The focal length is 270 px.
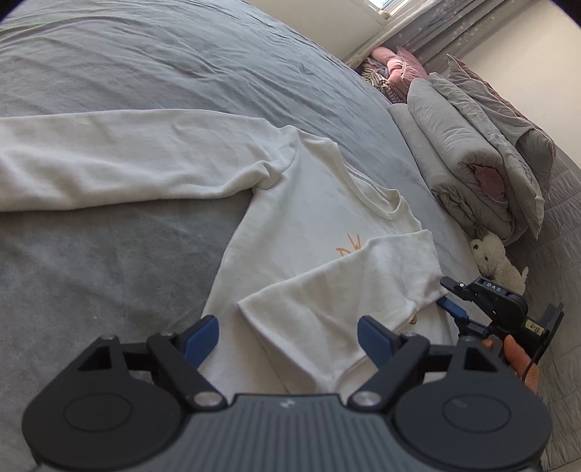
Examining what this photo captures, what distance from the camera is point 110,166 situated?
15.1 centimetres

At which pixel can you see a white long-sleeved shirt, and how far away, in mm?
(312, 203), 272 mm

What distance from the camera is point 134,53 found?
0.23 meters

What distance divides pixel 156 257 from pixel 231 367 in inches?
3.10

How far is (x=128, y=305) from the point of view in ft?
0.42

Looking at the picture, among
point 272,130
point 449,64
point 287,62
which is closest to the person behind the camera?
point 272,130

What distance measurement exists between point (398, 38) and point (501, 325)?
7.395 ft

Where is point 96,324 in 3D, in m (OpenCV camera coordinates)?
(-0.098, 0.035, 0.111)

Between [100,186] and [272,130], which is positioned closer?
[100,186]

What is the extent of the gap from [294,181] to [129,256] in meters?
0.17

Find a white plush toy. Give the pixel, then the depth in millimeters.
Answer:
(498, 261), 589 millimeters

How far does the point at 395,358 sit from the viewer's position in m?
0.08

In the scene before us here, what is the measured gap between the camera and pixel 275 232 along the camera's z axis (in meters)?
0.21

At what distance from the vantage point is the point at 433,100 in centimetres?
75.6

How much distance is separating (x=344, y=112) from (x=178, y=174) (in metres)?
0.49

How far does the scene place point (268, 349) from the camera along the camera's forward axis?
0.523 feet

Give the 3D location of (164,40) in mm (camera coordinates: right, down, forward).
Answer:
(-183, -324, 281)

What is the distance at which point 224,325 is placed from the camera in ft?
0.50

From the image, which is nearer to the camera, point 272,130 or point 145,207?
point 145,207
